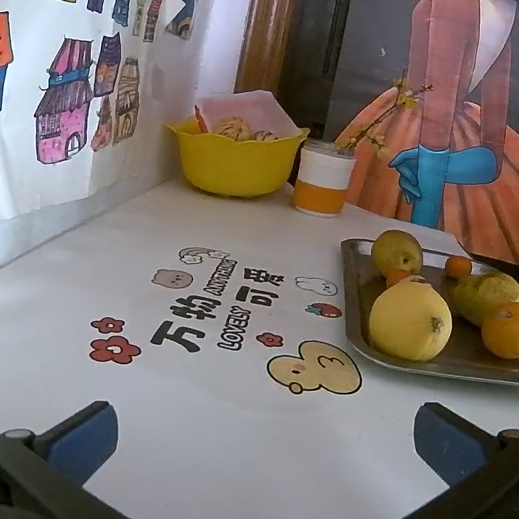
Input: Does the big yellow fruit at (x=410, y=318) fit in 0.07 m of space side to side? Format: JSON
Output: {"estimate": true}
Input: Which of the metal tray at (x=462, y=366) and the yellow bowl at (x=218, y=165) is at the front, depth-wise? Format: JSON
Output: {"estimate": "metal tray"}
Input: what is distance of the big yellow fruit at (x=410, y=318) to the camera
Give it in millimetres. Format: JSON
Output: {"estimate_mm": 284}
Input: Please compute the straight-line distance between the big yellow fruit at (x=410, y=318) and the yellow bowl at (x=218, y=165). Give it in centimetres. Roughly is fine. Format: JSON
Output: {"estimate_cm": 42}
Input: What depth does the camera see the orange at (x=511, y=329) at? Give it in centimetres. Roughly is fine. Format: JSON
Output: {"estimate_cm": 32}
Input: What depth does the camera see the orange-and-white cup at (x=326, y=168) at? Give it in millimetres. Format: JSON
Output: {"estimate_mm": 646}
